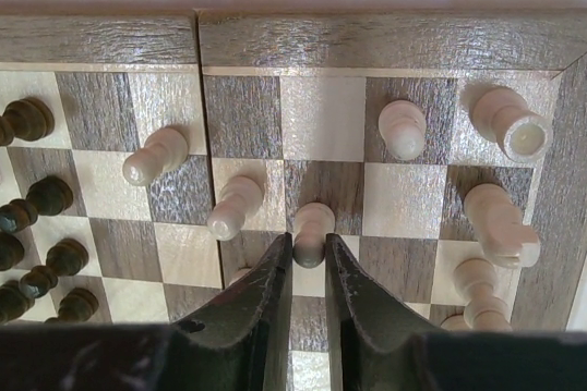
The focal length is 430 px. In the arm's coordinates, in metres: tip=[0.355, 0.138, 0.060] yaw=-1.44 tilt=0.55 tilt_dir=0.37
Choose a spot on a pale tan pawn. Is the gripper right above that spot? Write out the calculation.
Pale tan pawn: at (162, 155)
Where the gripper would land: (310, 243)
Gap right in the picture ≈ -0.053 m
Gap up in the picture ≈ 0.029 m
Picture right, in the arm's axes = (cos(yaw), sin(yaw)) = (cos(-1.44), sin(-1.44)) = (0.130, -0.991)
Picture up, in the arm's axes = (-sin(yaw), cos(yaw)) = (0.991, 0.130)
Move = gap right · picture right + gap up · picture up = -0.053 · (0.130, -0.991) + 0.029 · (0.991, 0.130) = (0.022, 0.056) m
Goal = tip + move = (0.355, 0.138) + (0.022, 0.056) = (0.377, 0.194) m
Distance to move = √(0.022² + 0.056²) = 0.060 m
Lined up (within 0.02 m)? 0.060 ≥ 0.02, so no
